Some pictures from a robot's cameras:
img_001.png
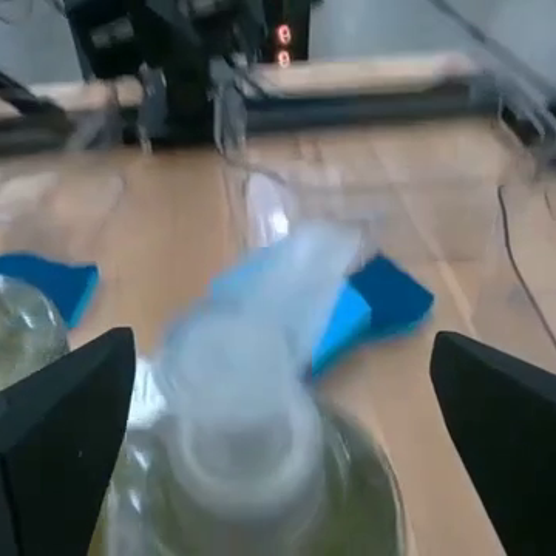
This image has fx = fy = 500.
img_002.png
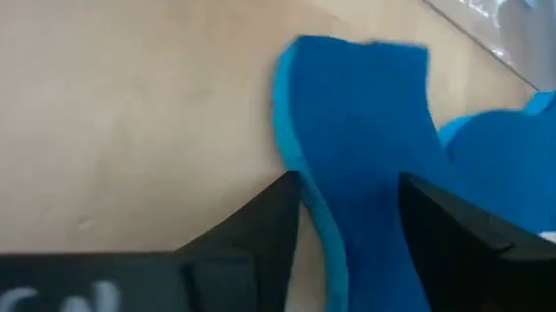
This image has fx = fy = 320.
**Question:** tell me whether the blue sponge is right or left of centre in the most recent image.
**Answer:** Right.

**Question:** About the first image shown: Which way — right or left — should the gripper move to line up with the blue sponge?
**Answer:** Left.

